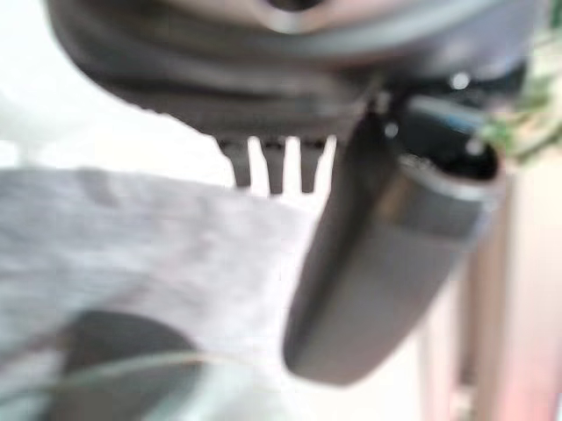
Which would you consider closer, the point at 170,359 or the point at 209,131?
the point at 209,131

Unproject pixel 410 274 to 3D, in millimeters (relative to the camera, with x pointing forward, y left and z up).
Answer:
(62, -27, -13)

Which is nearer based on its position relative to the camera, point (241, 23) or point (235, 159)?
point (241, 23)

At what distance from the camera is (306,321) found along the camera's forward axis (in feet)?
0.271

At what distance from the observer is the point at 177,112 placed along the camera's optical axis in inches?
2.46

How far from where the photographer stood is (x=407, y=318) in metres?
0.071

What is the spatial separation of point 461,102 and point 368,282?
0.143ft

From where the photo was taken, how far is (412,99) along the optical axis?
52mm

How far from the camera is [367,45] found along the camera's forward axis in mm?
42

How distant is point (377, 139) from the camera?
2.18 inches

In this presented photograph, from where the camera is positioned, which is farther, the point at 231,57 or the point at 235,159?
the point at 235,159

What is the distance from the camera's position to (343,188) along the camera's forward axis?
6.2cm

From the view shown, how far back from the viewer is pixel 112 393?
0.627 ft

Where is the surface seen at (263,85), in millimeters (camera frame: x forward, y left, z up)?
(50, 6, 26)

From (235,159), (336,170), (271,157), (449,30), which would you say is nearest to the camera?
(449,30)

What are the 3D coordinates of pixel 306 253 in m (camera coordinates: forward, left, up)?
(0.078, -0.004, -0.010)

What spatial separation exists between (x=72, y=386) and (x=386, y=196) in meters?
0.235

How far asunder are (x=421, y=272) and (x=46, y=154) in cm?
57.4

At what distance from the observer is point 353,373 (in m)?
0.090

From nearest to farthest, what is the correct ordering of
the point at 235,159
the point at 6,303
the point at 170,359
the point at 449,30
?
the point at 449,30
the point at 235,159
the point at 170,359
the point at 6,303

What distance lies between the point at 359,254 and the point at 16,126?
57.2 cm

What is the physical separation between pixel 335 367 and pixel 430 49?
90 mm

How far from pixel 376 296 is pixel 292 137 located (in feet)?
0.163
